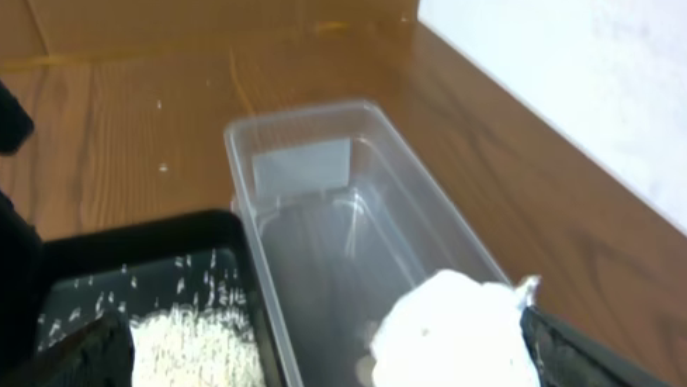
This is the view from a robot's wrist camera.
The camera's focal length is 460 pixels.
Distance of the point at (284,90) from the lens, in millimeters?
Depth: 607 mm.
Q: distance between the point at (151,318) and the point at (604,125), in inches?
It's about 19.3 in.
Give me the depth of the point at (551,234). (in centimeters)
I'd say 44.0 cm.
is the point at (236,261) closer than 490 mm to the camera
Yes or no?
Yes.
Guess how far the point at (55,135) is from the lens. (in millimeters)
The depth is 510 mm.
